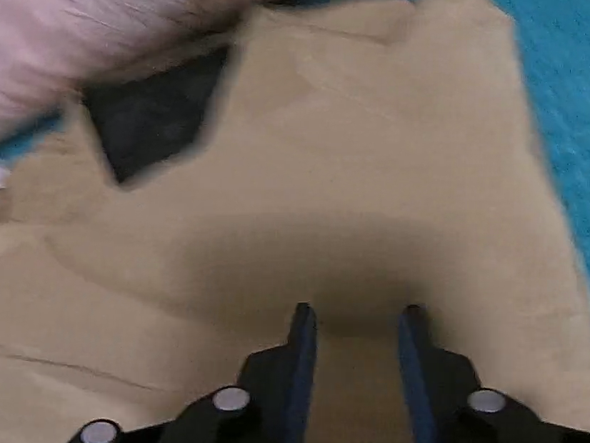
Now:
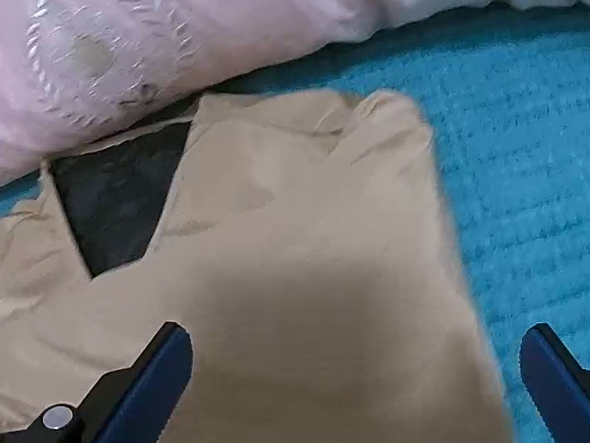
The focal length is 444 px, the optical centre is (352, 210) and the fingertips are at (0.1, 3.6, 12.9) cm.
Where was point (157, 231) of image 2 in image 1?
[204, 148]
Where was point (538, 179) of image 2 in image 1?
out of view
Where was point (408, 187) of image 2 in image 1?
[494, 79]
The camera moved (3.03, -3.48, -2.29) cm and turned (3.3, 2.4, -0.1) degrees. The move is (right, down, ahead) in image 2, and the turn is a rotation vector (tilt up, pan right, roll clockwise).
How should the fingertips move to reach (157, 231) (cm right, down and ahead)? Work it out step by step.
Match in image 1: (204, 148)
Lens distortion: too large to triangulate
Depth ≈ 26.3 cm
Right of the camera ≈ -12.5 cm
Down from the camera ≈ 1.4 cm
Offset = (right, down, depth) - fingertips = (-12.5, 1.4, 26.3) - (0.1, 3.6, 12.9) = (-12.6, -2.2, 13.4) cm
Between the fingers? no
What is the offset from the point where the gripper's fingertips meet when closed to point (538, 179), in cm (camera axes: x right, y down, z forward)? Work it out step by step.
Match in image 1: out of view, so can't triangulate
Depth ≈ 23.9 cm
Right of the camera ≈ 10.7 cm
Down from the camera ≈ -1.8 cm
Offset = (right, down, depth) - fingertips = (10.7, -1.8, 23.9) - (0.1, 3.6, 12.9) = (10.6, -5.4, 11.0) cm
Between the fingers? no
